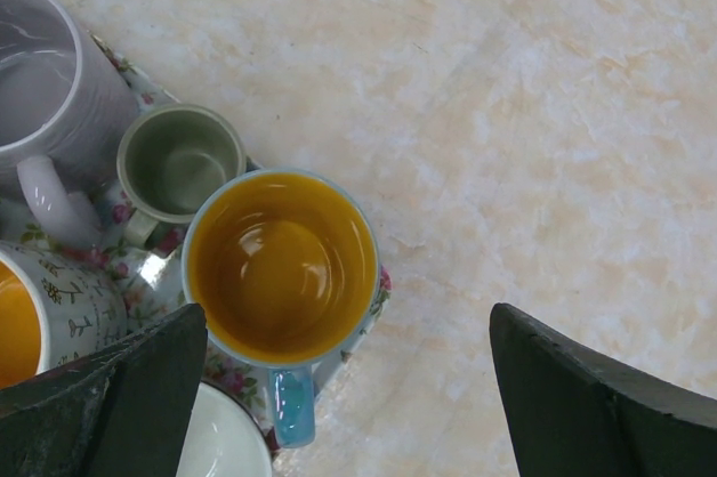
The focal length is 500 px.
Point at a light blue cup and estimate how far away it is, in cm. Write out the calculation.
Position in the image: (288, 368)
Opposite edges: (217, 346), (375, 242)
Size in pixels = √((375 - 217)² + (346 - 242)²) = 189 px
Physical size ≈ 7.9 cm
Depth = focal length × physical size / size in pixels = 500 × 7.9 / 189 = 20.9 cm
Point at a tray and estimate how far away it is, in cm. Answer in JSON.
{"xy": [144, 271], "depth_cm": 30.4}
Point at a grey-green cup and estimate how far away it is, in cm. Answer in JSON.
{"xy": [180, 148], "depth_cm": 29.9}
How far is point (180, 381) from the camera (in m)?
0.12
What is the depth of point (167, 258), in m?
0.31
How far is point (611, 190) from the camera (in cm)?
38.3
